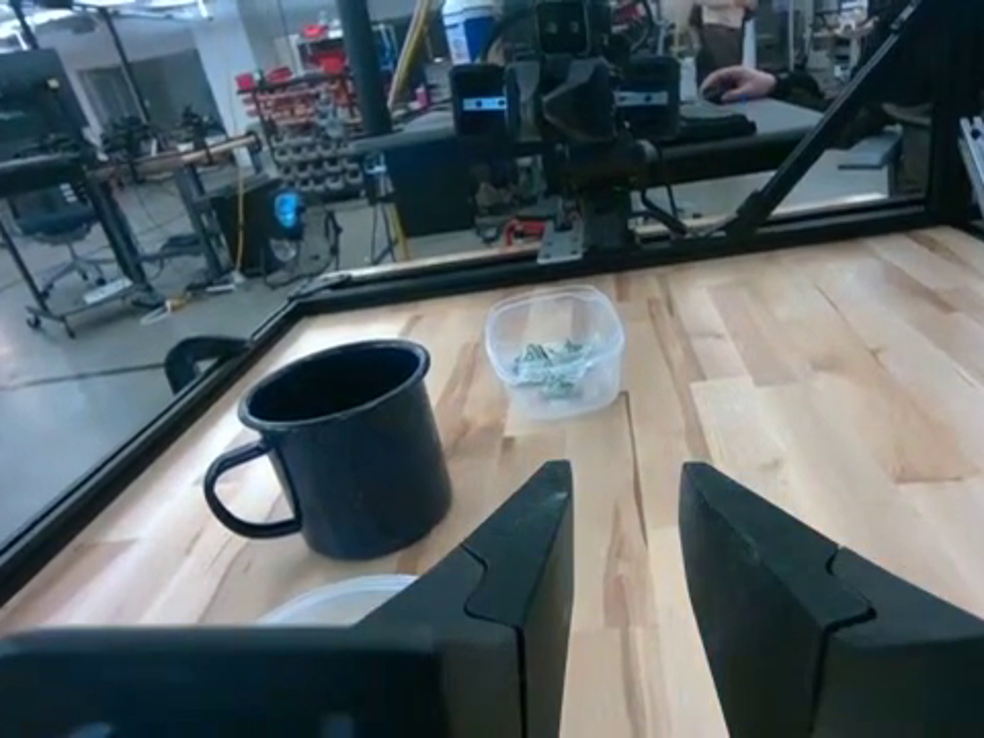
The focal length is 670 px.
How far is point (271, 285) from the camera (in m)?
2.97
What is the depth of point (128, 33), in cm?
311.7
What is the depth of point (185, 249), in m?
3.26
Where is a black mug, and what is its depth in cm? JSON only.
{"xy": [341, 468], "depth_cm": 27.6}
